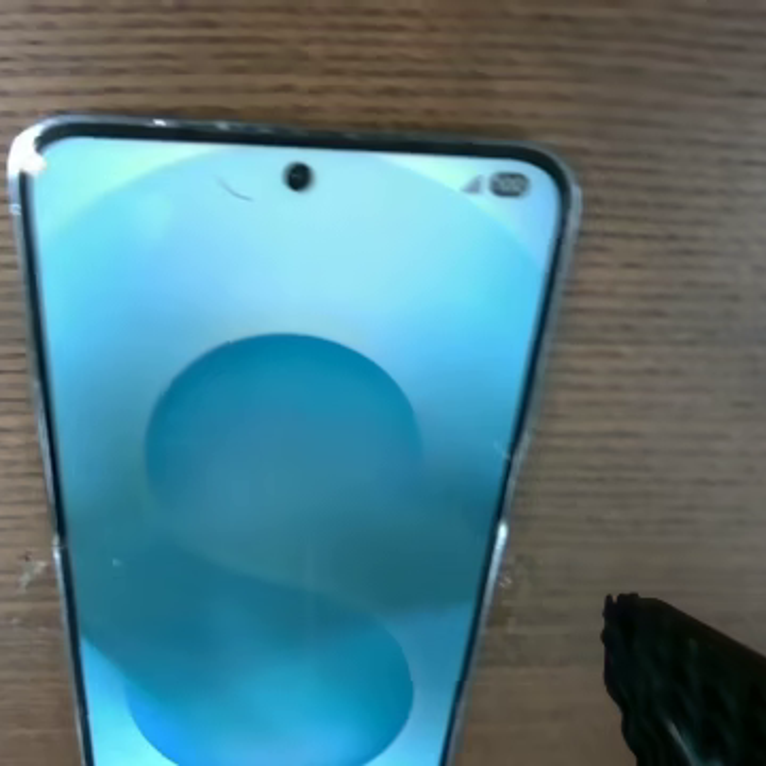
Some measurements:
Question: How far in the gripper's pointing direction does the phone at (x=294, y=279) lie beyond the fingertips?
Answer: 1.7 centimeters.

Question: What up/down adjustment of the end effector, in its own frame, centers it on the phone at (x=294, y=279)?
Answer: 4.5 centimeters up.

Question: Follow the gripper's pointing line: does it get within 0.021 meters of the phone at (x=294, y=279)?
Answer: No.

